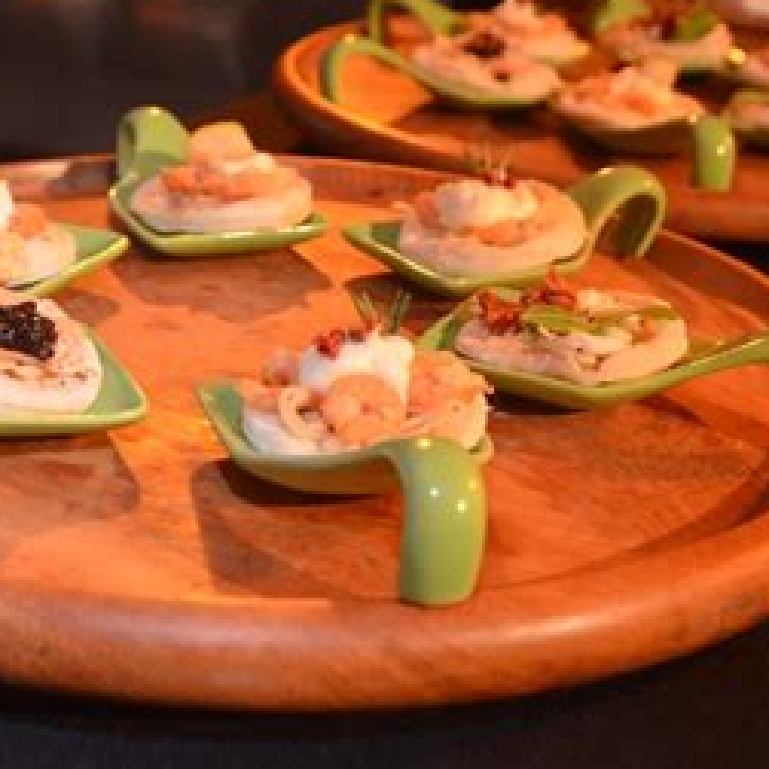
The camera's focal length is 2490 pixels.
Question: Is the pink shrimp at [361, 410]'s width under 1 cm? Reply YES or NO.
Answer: NO

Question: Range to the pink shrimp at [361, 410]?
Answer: About 65.3 cm.

